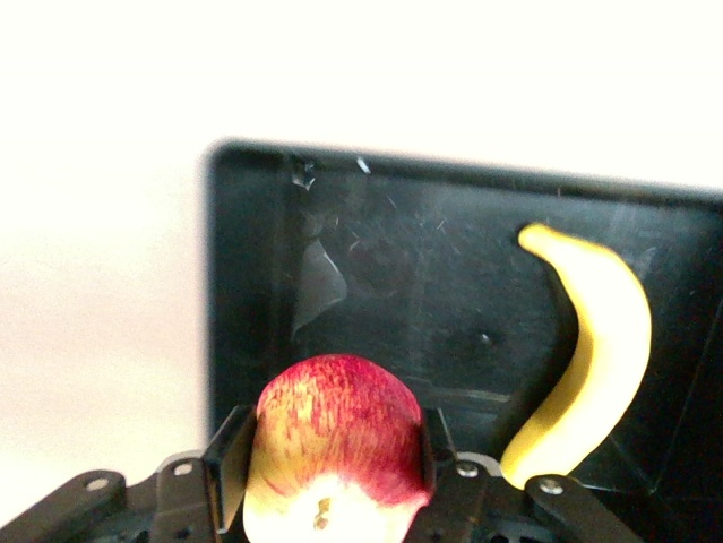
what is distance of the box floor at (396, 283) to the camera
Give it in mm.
Roughly 298 mm from the viewpoint.
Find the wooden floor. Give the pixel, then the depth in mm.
I don't see the wooden floor anywhere in the frame.
